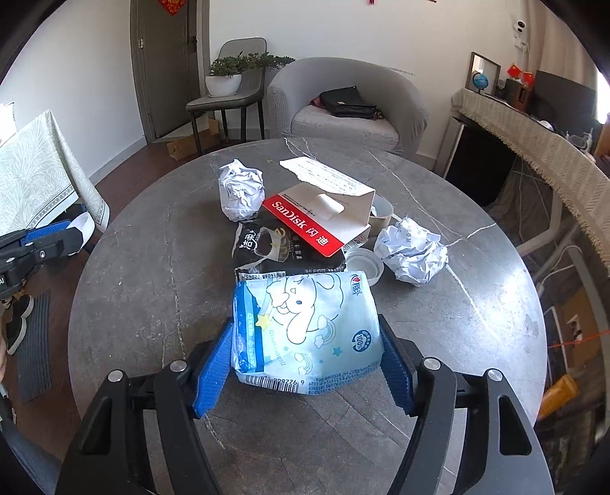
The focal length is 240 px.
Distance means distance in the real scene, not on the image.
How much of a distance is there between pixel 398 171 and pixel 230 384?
0.313 meters

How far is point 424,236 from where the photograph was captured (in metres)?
0.154

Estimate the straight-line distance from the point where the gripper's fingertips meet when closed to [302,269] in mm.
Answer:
34

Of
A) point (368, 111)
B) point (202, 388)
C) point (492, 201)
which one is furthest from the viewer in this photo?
point (492, 201)

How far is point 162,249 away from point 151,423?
0.143m

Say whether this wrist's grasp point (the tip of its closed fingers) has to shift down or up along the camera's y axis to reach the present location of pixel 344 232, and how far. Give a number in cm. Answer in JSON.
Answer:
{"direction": "up", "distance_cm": 5.4}

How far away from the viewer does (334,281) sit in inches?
4.88

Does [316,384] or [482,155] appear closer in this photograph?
[316,384]

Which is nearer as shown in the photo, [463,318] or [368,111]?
[463,318]

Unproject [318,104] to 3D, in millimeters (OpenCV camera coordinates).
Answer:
(79, -856, 1109)

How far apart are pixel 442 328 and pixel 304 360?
107mm

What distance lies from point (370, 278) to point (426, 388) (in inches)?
4.24

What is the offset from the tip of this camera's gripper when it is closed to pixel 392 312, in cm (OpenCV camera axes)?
(6.1, 0.2, 2.3)

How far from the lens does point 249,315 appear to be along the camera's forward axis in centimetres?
11.4

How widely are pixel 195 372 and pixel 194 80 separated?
3.005 metres

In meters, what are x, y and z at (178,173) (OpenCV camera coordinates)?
(-0.169, -0.113, 0.269)

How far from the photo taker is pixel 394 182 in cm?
27.0

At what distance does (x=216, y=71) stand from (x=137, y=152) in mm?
1327

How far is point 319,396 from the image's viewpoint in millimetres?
114

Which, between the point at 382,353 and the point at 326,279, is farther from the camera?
the point at 326,279

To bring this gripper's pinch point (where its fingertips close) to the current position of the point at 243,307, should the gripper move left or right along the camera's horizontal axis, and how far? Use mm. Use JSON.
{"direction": "left", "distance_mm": 32}

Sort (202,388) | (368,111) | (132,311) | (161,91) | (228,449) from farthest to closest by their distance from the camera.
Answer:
1. (161,91)
2. (368,111)
3. (132,311)
4. (228,449)
5. (202,388)

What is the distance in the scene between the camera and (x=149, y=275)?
0.161 meters

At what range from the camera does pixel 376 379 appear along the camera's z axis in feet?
0.398

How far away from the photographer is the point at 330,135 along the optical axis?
0.909 meters

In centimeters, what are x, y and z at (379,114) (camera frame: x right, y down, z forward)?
(38.3, -73.2, 99.4)

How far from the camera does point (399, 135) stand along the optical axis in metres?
0.882
